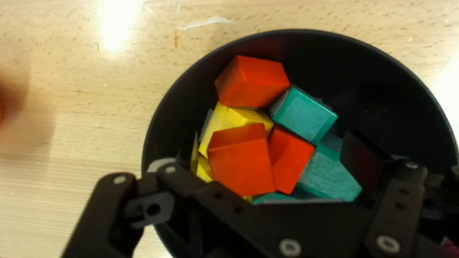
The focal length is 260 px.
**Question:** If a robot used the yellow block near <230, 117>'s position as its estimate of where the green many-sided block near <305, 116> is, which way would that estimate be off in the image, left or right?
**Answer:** Left

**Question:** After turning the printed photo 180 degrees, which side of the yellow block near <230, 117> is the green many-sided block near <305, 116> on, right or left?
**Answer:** Left

